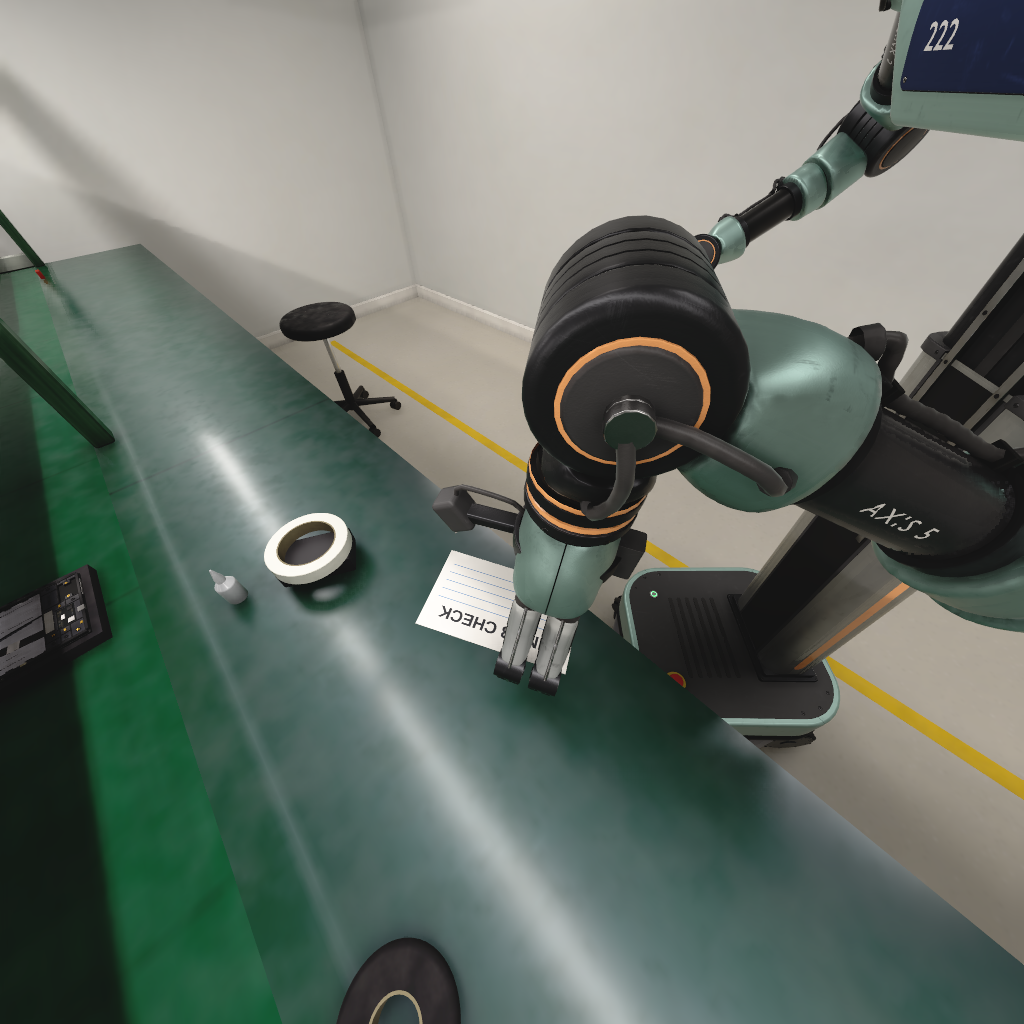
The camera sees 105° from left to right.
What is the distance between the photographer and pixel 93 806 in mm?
396

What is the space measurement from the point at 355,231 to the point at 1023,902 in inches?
163.15

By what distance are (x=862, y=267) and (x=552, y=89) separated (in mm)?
1525

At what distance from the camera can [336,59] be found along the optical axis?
2326mm

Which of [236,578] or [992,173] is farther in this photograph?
[992,173]

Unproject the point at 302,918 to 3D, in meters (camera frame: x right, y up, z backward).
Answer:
(-0.178, -0.345, -0.334)

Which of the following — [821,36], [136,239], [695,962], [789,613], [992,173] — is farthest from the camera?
[136,239]

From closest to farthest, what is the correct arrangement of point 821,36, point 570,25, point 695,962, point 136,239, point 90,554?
point 695,962 → point 90,554 → point 821,36 → point 570,25 → point 136,239

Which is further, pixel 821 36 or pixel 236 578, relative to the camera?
pixel 821 36

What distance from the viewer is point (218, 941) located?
0.328m

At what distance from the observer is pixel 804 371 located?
4.70 inches

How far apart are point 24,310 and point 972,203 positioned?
3.079 m

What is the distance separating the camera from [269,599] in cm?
54.9

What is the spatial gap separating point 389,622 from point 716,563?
130.0 centimetres

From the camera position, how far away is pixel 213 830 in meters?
0.378

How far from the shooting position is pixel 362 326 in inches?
119.99

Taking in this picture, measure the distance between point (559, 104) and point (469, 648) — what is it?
2400mm

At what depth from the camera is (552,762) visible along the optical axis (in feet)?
1.318

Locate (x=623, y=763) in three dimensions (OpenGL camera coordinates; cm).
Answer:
(11.3, -25.5, -39.8)

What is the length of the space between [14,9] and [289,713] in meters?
3.127

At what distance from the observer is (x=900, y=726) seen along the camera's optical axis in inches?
41.94

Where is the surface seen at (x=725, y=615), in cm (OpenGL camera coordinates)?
(56.4, -27.4, -103.9)

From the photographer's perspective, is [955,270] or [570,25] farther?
[570,25]
